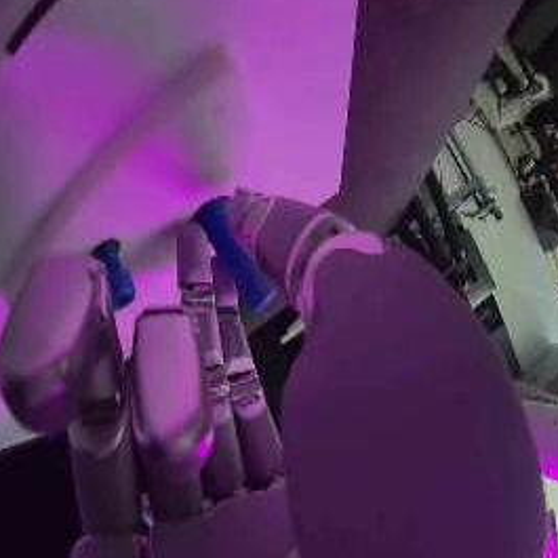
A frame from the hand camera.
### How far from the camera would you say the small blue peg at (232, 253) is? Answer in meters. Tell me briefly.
About 0.122 metres.

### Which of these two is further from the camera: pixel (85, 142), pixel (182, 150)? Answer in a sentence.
My answer is pixel (182, 150).

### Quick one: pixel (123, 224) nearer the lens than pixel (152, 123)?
no

